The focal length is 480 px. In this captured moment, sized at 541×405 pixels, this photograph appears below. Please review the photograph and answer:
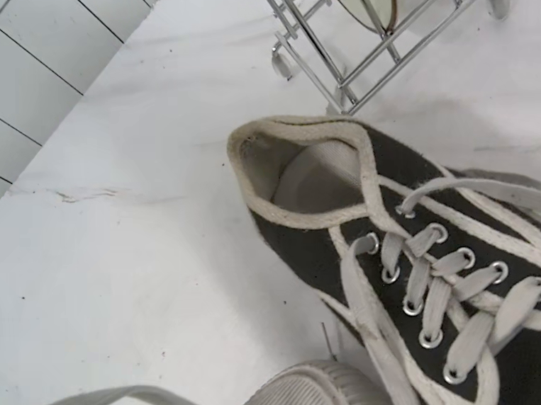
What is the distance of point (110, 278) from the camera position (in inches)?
16.53

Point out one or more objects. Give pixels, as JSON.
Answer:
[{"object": "wire rack", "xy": [388, 47]}]

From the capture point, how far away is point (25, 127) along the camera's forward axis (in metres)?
0.681

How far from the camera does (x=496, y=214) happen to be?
174 millimetres

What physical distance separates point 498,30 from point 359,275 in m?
0.200

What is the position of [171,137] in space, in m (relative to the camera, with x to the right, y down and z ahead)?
(-0.084, -0.051, 0.474)

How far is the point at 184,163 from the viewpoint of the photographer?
0.438 meters

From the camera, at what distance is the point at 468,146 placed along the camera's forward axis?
260 mm

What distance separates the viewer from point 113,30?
0.680m

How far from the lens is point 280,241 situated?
0.735ft

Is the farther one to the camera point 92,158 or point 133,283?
point 92,158

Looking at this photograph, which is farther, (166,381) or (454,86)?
(166,381)

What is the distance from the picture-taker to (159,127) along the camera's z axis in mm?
497

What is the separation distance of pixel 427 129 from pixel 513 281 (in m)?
0.143

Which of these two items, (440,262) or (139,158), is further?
(139,158)

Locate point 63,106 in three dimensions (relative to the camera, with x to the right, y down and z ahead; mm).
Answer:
(-249, -104, 688)

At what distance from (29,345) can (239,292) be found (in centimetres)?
23.3

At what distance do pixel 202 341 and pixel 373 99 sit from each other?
189 mm
